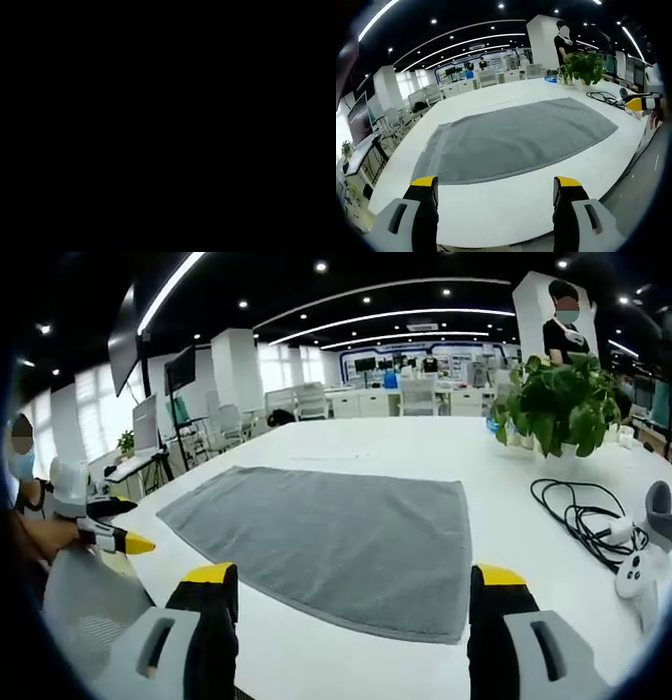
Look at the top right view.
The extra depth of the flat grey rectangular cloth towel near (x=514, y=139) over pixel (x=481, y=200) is 0.136 meters.
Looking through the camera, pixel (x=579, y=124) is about 0.306 meters away.
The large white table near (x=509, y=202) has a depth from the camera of 0.162 meters.
